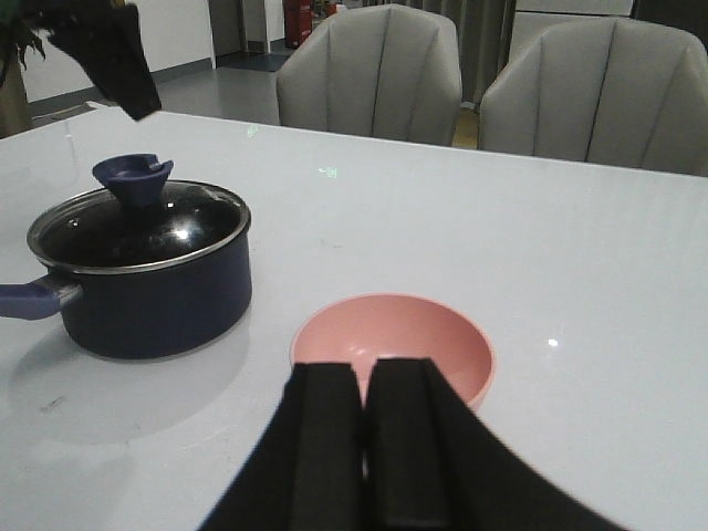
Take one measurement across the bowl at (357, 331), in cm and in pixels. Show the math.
True size ≈ 13.2 cm
Opposite edges: (294, 339), (493, 357)
Size in the image = √((493 - 294)² + (357 - 339)²) = 200 px
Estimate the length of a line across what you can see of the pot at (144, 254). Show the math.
True size ≈ 18.1 cm
Opposite edges: (37, 219), (248, 302)
Size in the image = √((248 - 37)² + (302 - 219)²) = 227 px
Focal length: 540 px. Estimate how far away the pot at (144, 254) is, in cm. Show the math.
Depth = focal length · true size / size in the image = 540 · 18.1 / 227 = 43.1 cm
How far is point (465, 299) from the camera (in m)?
0.519
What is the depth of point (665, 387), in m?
0.416
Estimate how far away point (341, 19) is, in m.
1.410
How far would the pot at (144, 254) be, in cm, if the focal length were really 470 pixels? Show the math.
Depth = focal length · true size / size in the image = 470 · 18.1 / 227 = 37.5 cm
